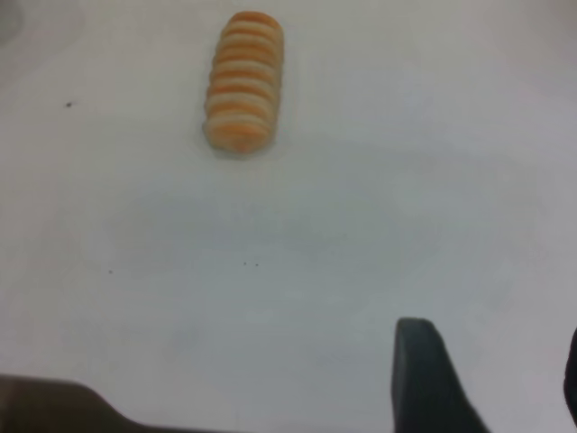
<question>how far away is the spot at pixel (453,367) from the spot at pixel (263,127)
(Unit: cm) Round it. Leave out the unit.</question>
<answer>25</answer>
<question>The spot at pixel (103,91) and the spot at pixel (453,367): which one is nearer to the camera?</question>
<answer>spot at pixel (453,367)</answer>
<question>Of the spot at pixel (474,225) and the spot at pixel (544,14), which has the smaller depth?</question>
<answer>spot at pixel (474,225)</answer>
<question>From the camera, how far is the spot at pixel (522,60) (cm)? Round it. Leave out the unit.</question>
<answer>55</answer>
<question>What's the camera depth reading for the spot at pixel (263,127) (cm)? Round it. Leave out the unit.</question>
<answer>47</answer>
